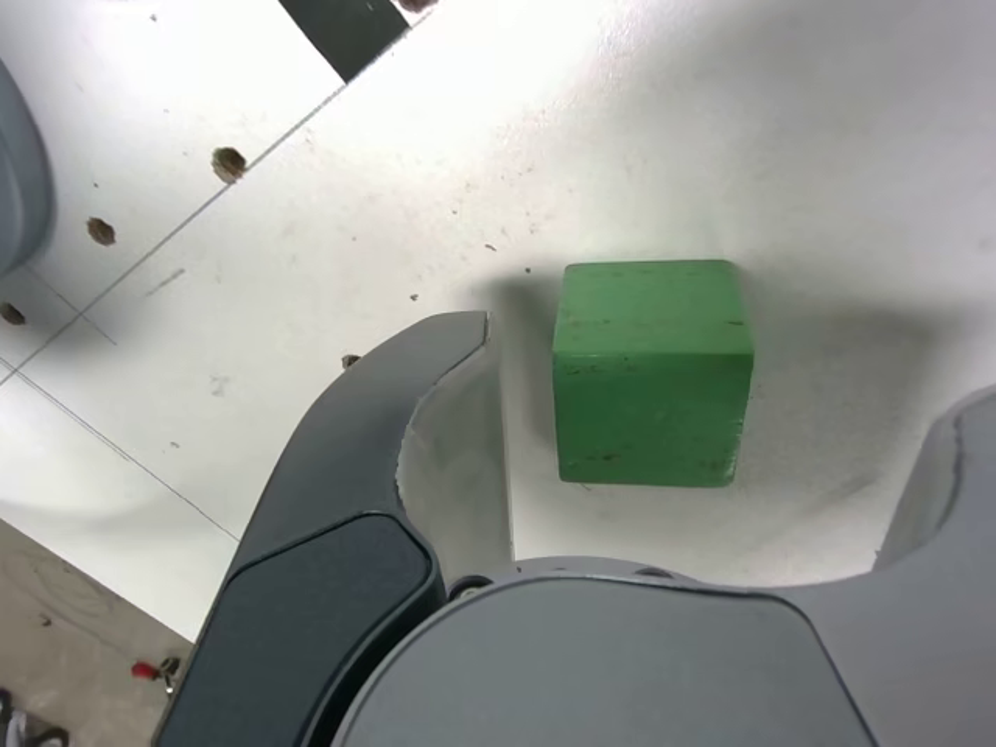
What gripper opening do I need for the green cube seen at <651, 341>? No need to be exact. roughly 4 cm
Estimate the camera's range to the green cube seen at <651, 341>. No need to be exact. roughly 12 cm
